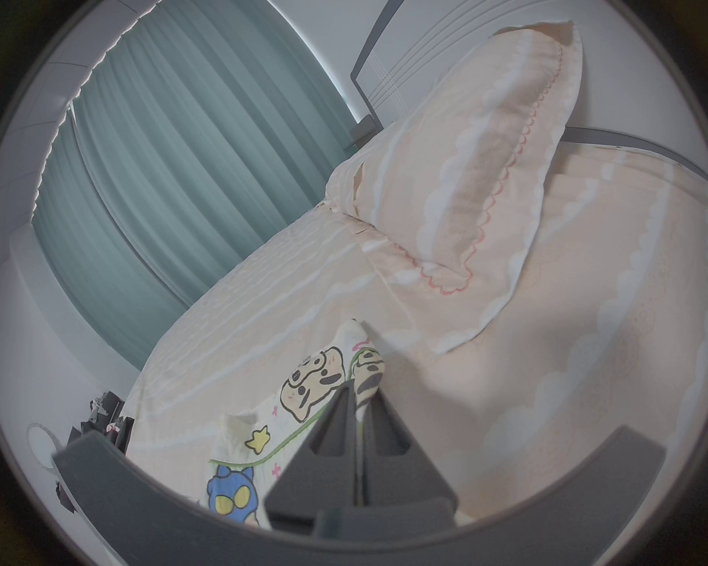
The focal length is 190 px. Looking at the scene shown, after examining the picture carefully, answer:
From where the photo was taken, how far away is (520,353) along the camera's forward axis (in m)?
0.072

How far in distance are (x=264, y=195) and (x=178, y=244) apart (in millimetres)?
714

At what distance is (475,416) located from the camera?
0.064m

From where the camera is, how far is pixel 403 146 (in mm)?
148

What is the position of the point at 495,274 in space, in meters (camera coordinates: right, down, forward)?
(0.085, -0.005, 0.098)

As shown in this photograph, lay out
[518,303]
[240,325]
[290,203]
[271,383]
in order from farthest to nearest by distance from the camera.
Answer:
[290,203] > [240,325] > [271,383] > [518,303]

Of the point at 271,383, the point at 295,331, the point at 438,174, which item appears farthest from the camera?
the point at 295,331

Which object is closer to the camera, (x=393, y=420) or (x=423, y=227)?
(x=393, y=420)

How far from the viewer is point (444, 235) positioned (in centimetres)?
12.1

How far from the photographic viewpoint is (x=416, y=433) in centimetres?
7.1

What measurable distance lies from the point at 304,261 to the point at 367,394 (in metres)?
0.270

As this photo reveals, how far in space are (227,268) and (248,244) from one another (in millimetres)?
238

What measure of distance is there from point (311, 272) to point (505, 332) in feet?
0.756

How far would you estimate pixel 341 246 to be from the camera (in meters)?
0.268

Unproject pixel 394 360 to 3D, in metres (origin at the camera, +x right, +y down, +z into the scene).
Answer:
(0.024, 0.045, 0.106)

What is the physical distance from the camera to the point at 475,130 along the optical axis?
0.343 ft

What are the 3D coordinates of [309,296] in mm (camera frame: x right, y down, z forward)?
(-50, 15, 214)

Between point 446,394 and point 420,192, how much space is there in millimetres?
133

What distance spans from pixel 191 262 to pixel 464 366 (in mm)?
1573

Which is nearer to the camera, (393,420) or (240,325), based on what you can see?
(393,420)

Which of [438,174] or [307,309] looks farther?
[307,309]

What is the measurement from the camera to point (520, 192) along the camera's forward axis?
10.5 centimetres

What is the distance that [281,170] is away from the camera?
3.323 ft
